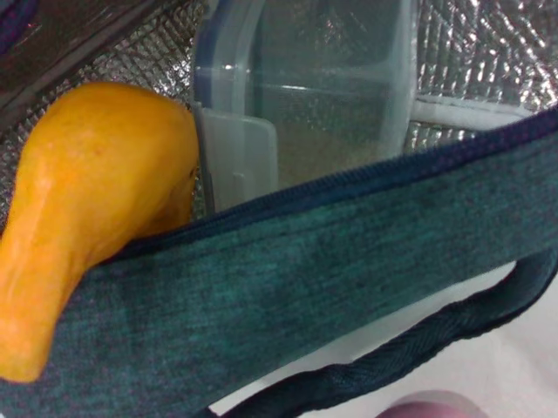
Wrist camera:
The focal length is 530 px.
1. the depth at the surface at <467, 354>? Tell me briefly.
The distance between the lens and the surface at <467, 354> is 0.222 m.
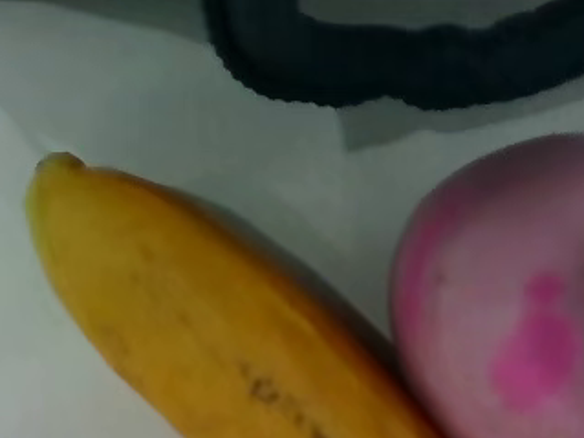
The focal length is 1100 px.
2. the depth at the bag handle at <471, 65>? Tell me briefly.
The distance between the lens and the bag handle at <471, 65> is 0.203 m.
